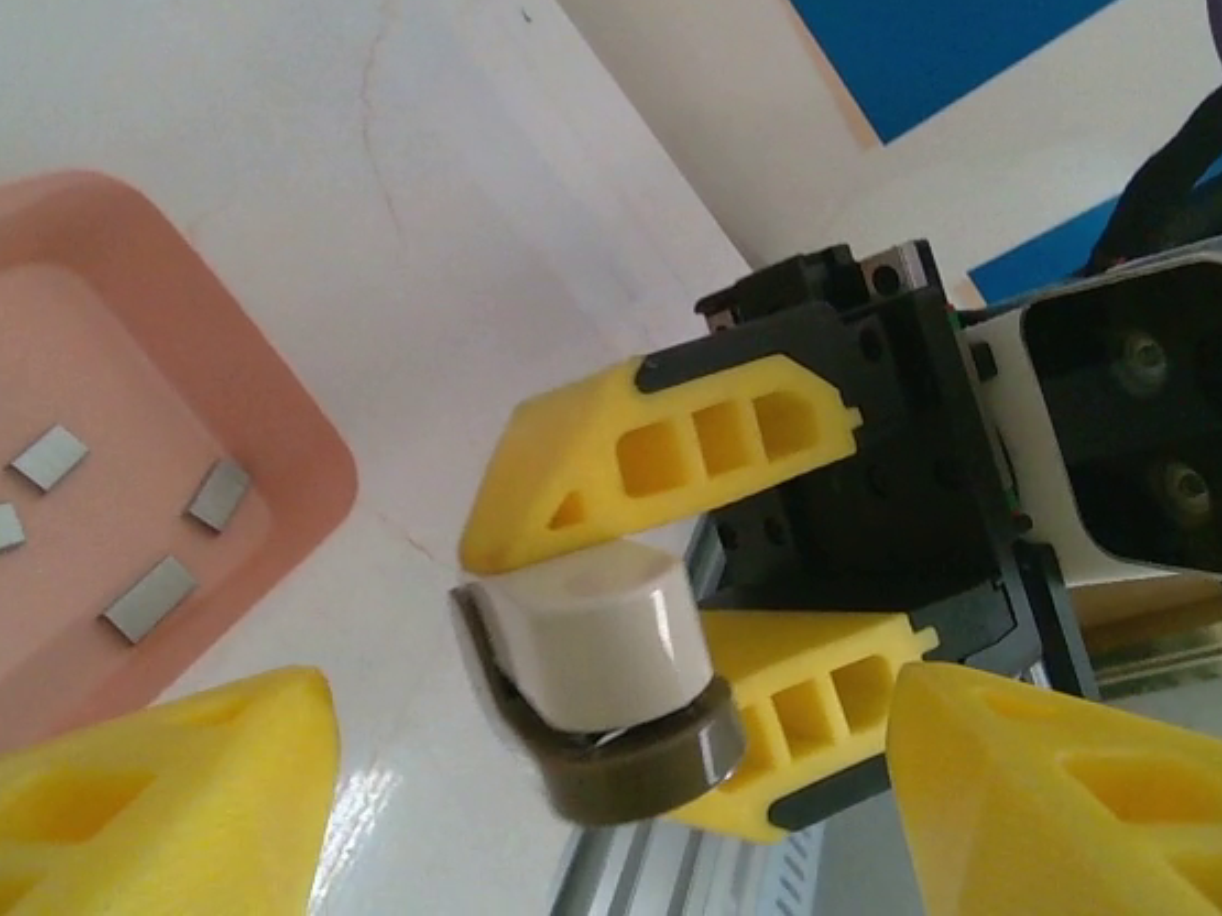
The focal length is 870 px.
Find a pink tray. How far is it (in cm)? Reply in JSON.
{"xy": [300, 454], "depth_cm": 28.2}
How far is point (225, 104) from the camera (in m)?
0.36
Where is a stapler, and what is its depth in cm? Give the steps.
Position in the image: (591, 630)
Opposite edges: (564, 564), (644, 818)
Size in the image = √((644 − 564)² + (818 − 564)²) = 266 px
True size ≈ 3.2 cm
Depth = focal length × true size ÷ size in the image = 870 × 3.2 ÷ 266 = 10.5 cm
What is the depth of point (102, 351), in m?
0.27
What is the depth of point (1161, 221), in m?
0.19
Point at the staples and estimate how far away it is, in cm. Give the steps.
Position in the image: (53, 454)
Opposite edges: (29, 479), (74, 433)
Size in the image = √((74 − 29)² + (479 − 433)²) = 64 px
True size ≈ 1.7 cm
Depth = focal length × true size ÷ size in the image = 870 × 1.7 ÷ 64 = 23.1 cm
